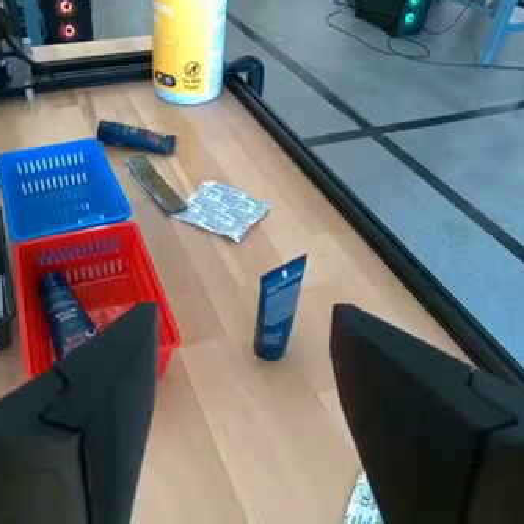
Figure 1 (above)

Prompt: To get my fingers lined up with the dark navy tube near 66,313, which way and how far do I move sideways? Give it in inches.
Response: 5.0 to the left

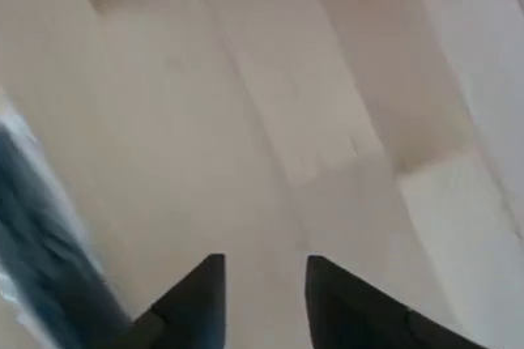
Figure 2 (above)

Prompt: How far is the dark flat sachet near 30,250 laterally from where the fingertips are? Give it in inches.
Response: 3.6 to the left

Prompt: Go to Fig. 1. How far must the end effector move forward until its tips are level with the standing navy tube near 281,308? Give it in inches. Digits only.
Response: 10.4

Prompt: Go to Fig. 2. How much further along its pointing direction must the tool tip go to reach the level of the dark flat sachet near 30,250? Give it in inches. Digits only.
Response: 2.2

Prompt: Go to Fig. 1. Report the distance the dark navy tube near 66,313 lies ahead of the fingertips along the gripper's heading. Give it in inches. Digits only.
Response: 11.4

